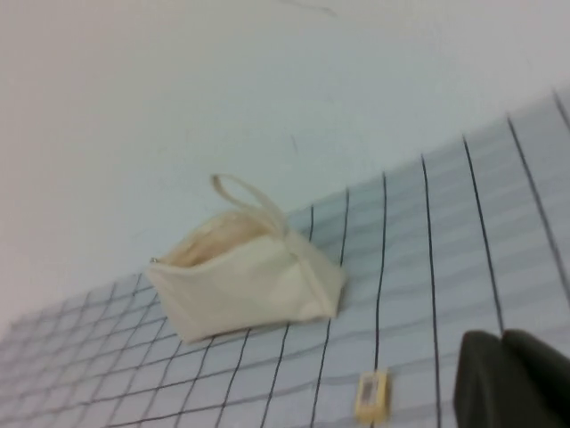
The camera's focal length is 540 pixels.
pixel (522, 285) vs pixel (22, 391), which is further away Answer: pixel (22, 391)
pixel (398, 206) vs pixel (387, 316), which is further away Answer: pixel (398, 206)
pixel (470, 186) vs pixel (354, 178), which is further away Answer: pixel (354, 178)
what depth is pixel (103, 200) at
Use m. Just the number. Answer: 0.802
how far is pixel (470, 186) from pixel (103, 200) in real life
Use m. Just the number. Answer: 0.522
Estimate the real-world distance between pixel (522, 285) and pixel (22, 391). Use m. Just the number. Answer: 0.706
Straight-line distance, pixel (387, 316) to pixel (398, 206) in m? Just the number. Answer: 0.157
